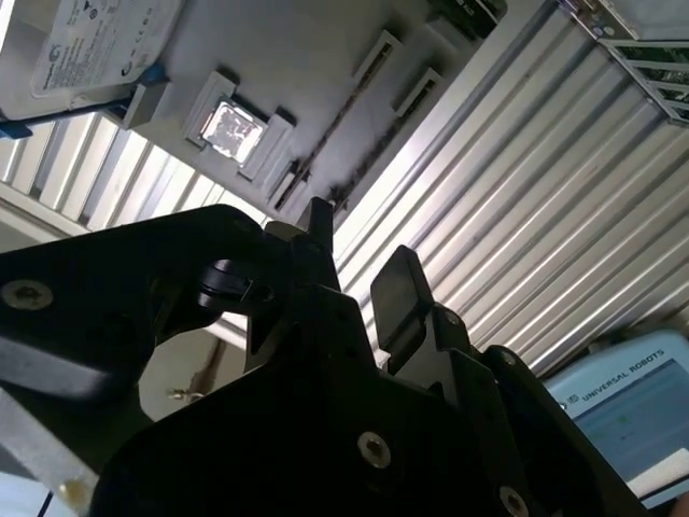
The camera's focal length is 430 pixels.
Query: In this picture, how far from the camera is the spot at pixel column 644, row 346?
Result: 36.9cm
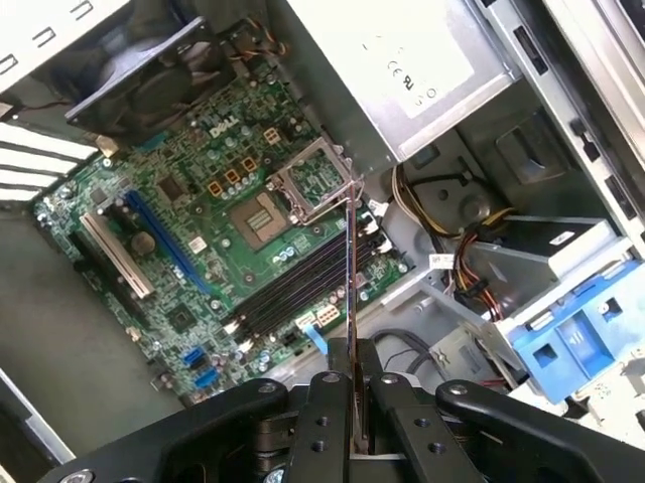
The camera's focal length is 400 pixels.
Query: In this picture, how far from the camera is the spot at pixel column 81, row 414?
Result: 26.4cm
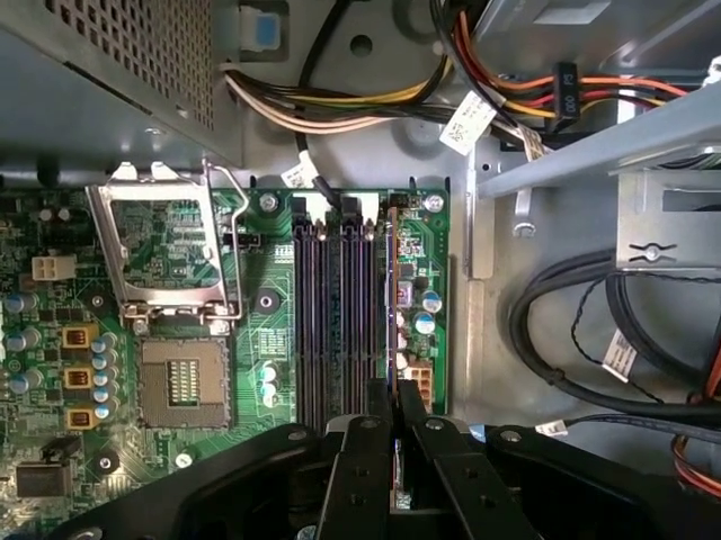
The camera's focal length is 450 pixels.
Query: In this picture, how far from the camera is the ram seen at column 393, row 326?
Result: 19.0cm
